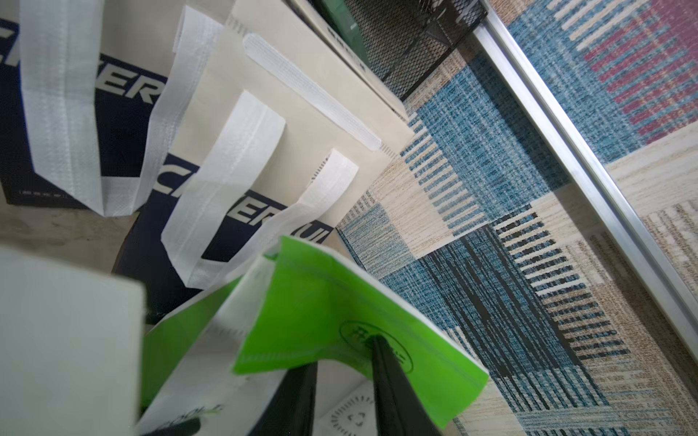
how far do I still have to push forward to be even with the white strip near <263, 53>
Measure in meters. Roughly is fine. 0.08 m
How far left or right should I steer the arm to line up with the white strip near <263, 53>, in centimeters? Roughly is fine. Left by 4 cm
